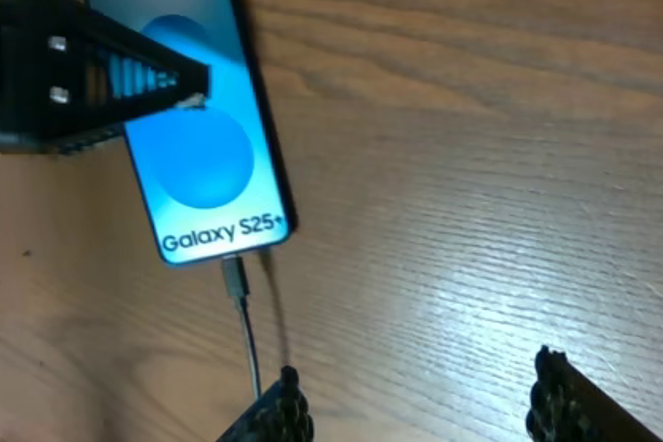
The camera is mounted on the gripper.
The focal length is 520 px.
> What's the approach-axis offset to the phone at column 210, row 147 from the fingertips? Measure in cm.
19.1 centimetres.
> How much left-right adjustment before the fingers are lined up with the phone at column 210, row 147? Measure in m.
0.103 metres to the left.
